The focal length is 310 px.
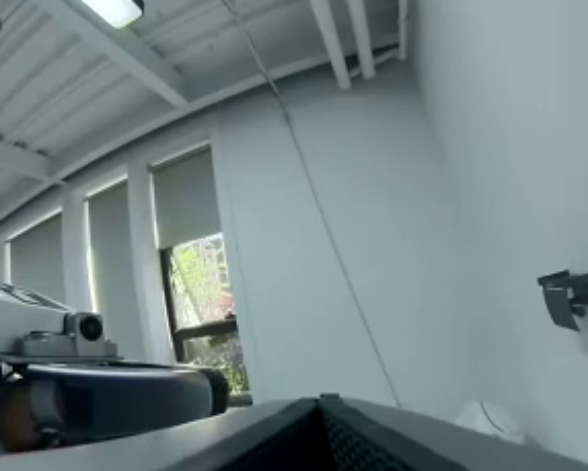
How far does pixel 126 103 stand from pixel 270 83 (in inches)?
45.98

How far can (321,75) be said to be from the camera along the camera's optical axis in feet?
6.957

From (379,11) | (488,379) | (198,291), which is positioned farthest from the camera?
(198,291)

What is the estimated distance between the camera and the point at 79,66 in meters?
1.771

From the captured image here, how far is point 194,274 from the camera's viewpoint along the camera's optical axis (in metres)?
2.489

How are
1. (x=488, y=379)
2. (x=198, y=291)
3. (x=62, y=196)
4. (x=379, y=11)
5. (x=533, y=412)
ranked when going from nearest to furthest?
1. (x=533, y=412)
2. (x=488, y=379)
3. (x=379, y=11)
4. (x=198, y=291)
5. (x=62, y=196)

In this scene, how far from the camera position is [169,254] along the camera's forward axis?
8.445ft

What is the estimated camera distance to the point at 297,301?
1960 millimetres

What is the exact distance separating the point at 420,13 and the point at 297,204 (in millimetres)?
1333

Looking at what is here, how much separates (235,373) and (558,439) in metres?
2.124

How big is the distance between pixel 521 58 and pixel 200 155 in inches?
92.83

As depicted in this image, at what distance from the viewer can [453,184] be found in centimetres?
166.5

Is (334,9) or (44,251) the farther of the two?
(44,251)

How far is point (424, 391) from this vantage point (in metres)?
1.631

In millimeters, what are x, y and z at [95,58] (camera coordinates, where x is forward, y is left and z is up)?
(1752, 1328, 1173)

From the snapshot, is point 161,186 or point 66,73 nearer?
point 66,73

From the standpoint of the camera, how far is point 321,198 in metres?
1.999

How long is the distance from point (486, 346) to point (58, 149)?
3.763m

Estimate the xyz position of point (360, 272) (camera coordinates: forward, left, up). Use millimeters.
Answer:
(1857, -407, -226)

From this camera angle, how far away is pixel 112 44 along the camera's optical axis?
1.502m

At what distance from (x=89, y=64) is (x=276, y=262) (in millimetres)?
1858

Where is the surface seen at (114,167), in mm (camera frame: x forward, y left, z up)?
(2661, 1659, 629)

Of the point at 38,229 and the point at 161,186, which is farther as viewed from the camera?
the point at 38,229
